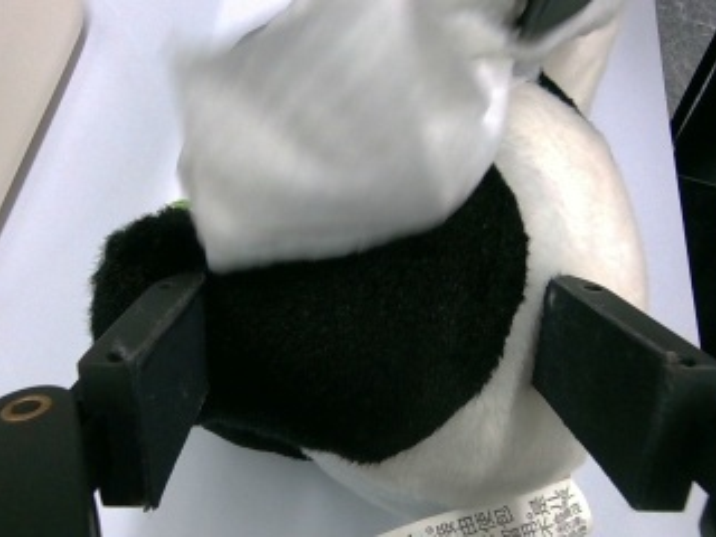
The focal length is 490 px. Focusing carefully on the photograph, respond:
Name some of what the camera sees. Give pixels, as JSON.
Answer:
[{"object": "black band", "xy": [370, 359]}]

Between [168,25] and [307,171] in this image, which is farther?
[168,25]

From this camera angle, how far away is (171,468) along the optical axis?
0.074m

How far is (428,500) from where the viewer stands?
5.05 inches

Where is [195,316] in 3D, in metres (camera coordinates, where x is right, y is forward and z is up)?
(-0.030, 0.087, -0.009)

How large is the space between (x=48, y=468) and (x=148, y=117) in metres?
0.258

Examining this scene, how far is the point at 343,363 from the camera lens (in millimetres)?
108

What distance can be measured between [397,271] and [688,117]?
1.445 ft

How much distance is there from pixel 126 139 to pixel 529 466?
25.5cm

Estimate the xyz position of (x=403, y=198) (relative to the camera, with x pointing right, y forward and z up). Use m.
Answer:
(0.010, 0.105, 0.015)

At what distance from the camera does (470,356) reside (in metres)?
0.114

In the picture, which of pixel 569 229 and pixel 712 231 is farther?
pixel 712 231

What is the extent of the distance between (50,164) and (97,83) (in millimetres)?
56

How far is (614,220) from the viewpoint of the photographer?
107 millimetres

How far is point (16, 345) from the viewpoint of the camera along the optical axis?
0.752 feet

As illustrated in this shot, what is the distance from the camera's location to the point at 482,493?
0.417 ft

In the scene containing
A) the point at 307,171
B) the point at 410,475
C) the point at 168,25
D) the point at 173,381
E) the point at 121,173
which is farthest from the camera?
the point at 168,25

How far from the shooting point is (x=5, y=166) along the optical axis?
244 millimetres
